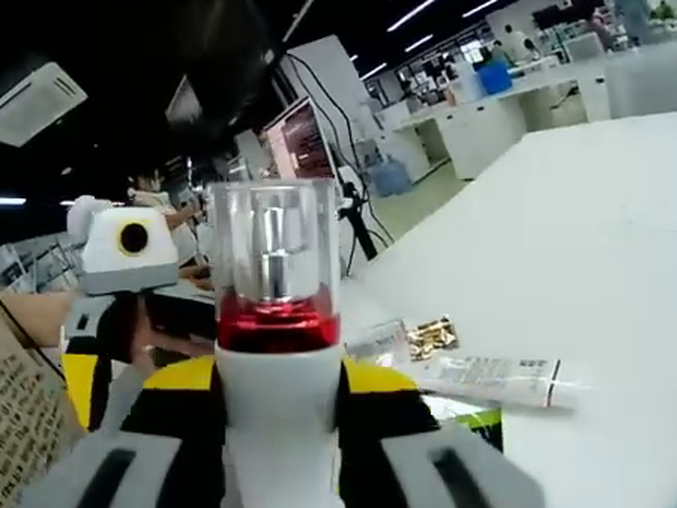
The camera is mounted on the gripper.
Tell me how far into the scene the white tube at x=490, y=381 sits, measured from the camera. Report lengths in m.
0.261
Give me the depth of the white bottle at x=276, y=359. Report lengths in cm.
8.7
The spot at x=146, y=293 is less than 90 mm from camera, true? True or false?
False
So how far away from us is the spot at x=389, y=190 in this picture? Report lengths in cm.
358.8
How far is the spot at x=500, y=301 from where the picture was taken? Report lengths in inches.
15.1
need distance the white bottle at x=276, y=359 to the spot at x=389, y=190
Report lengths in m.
3.635
